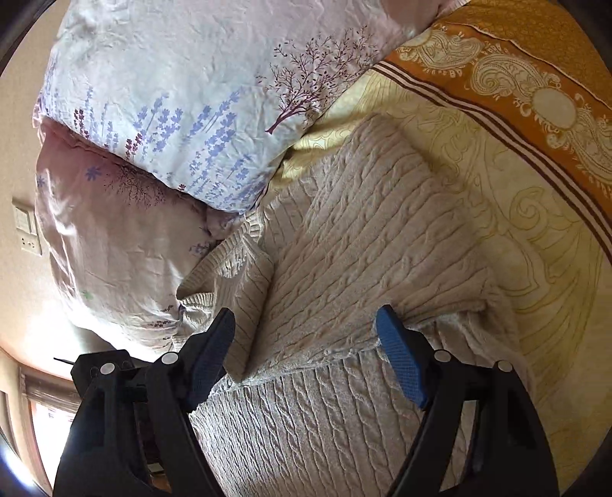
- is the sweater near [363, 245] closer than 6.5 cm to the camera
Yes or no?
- no
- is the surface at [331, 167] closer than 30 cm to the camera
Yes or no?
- yes
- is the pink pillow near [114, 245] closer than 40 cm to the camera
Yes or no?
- yes
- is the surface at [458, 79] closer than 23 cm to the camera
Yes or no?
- yes
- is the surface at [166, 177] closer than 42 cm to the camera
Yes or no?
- yes
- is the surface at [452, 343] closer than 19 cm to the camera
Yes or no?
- yes
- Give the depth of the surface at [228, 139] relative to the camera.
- around 20.1 cm
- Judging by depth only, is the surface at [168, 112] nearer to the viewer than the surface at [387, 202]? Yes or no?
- no
